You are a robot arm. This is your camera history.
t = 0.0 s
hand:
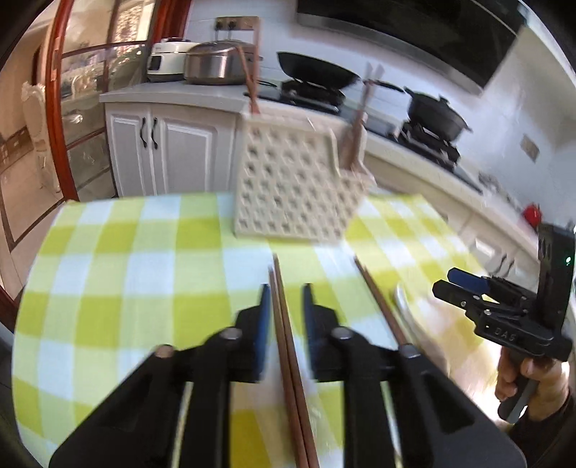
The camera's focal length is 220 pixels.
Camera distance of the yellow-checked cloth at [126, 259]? 20.2 cm
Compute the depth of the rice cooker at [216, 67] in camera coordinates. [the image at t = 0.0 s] 63.8 cm
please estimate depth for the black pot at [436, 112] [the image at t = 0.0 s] 51.1 cm
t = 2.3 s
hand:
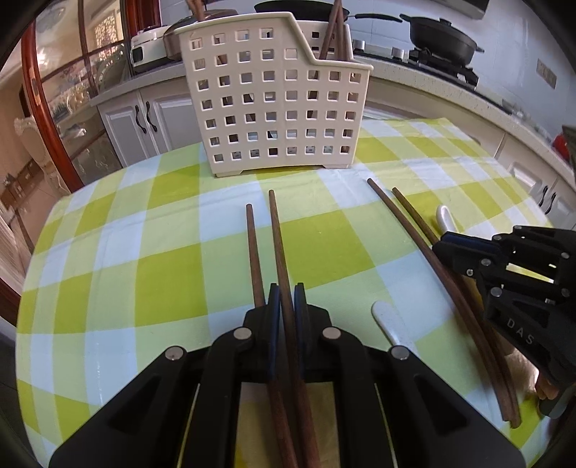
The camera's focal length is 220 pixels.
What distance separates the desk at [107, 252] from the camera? 15.2 cm
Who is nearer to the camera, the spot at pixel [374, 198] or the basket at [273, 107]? the basket at [273, 107]
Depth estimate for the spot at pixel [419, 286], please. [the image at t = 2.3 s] 13.1 cm
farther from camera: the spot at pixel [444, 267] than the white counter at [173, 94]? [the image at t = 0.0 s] no
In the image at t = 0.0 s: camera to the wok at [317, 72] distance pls 55.4 cm
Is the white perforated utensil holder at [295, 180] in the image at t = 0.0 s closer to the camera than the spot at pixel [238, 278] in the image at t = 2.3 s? no
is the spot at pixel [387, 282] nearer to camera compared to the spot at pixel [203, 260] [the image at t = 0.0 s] no
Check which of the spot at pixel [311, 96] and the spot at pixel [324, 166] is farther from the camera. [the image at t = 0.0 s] the spot at pixel [311, 96]
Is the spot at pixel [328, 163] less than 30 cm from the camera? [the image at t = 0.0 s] yes
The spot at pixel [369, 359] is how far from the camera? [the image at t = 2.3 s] 6.8 cm
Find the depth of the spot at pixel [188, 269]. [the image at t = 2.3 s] 14.3 cm
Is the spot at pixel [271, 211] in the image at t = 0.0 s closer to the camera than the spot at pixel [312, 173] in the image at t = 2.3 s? no
